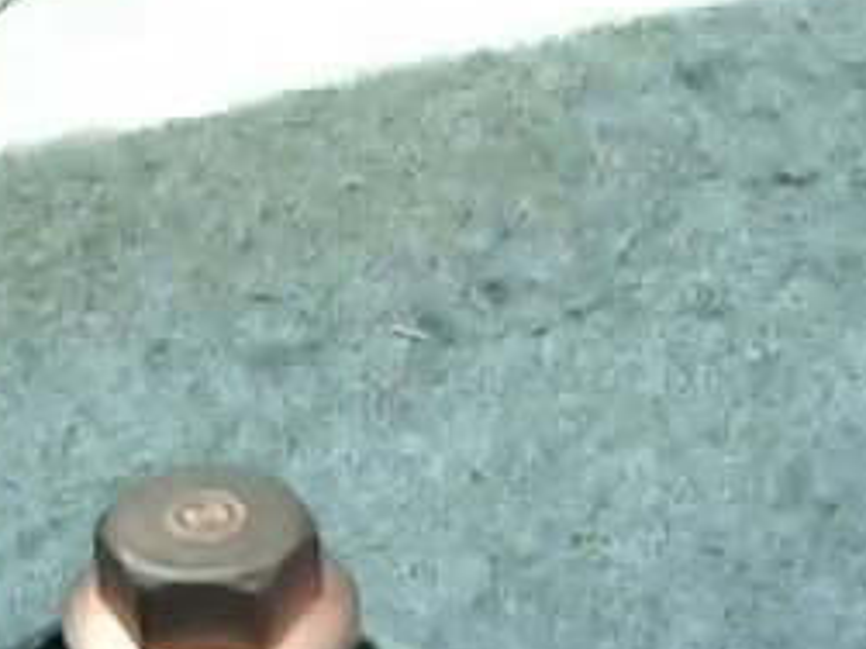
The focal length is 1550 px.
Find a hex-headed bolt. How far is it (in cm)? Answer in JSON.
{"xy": [208, 550], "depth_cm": 10.4}
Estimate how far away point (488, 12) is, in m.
0.33
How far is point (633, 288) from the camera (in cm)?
29.6
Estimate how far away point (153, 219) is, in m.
0.32
